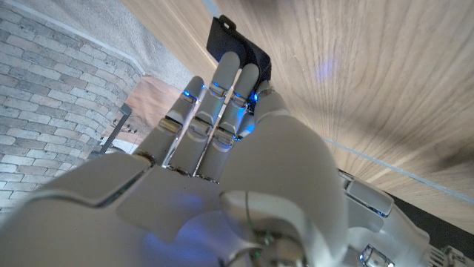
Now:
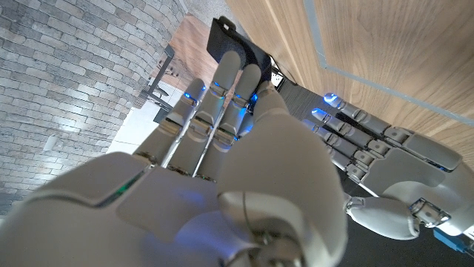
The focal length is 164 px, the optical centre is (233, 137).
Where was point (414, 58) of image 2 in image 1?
[343, 123]
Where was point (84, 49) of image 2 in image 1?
[14, 117]
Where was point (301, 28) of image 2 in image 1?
hidden
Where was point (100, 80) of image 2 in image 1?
[35, 147]
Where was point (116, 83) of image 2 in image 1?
[58, 148]
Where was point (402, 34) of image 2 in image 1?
[328, 105]
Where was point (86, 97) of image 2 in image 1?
[13, 168]
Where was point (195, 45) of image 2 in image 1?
[155, 102]
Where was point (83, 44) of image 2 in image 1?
[14, 112]
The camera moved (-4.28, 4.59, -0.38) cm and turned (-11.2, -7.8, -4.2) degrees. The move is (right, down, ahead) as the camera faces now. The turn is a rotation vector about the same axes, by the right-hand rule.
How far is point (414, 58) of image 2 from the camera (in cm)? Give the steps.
In image 1: (343, 123)
Lens distortion: small, but non-square pixels can throw off triangulation
Depth by eye ≈ 22.8 cm
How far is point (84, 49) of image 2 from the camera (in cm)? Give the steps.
In image 1: (14, 117)
Lens distortion: small, but non-square pixels can throw off triangulation
Depth by eye ≈ 35.4 cm
